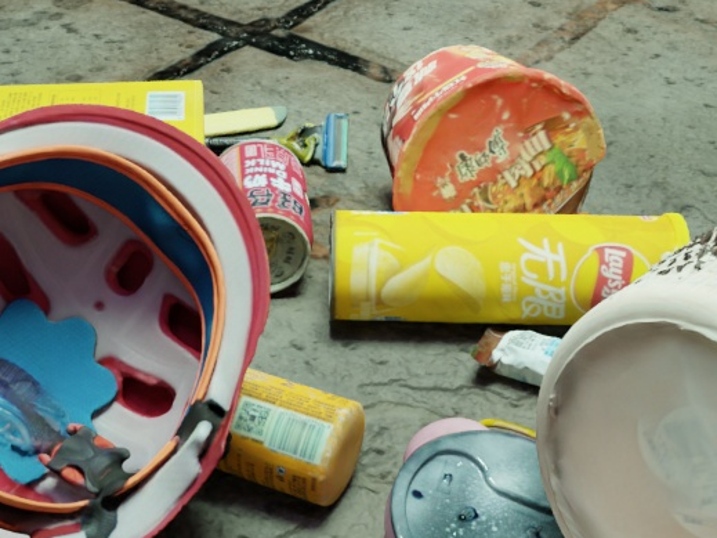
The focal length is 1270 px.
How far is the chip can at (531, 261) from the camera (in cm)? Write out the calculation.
Edges: (331, 238), (688, 241)
Real size parallel to the image plane ≈ 22.1 cm
Apparent size = √((688 − 331)² + (241 − 238)²) = 357 px
Depth = focal length × real size / apparent size = 1270 × 22.1 / 357 = 78.6 cm
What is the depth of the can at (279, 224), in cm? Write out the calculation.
Edges: (242, 141), (296, 283)
Real size parallel to the image plane ≈ 10.0 cm
Apparent size = √((296 − 242)² + (283 − 141)²) = 152 px
Depth = focal length × real size / apparent size = 1270 × 10.0 / 152 = 83.6 cm
